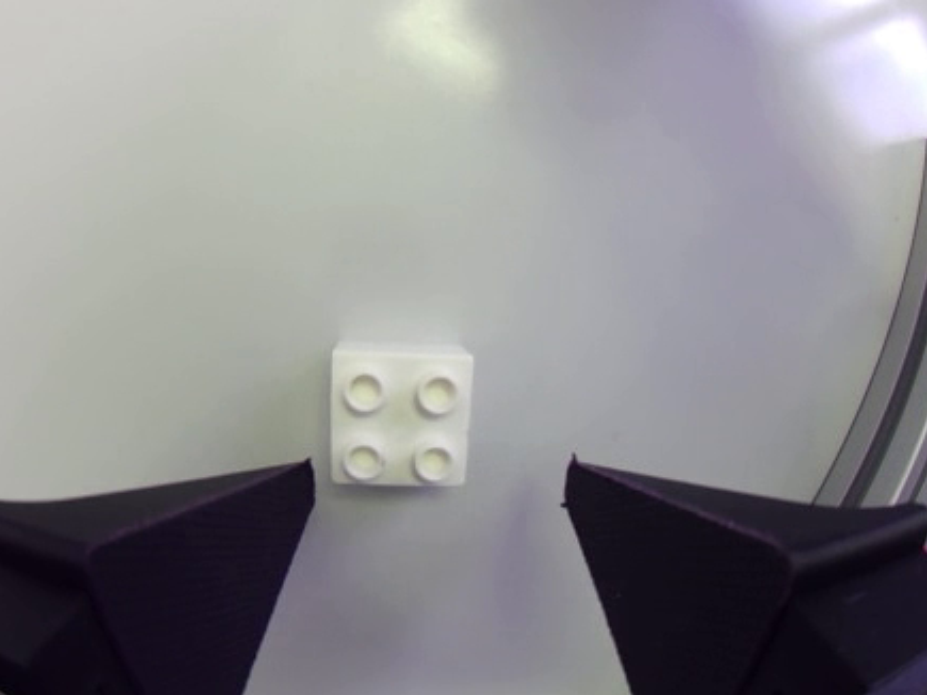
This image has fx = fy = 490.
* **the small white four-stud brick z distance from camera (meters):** 0.123
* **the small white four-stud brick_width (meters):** 0.035
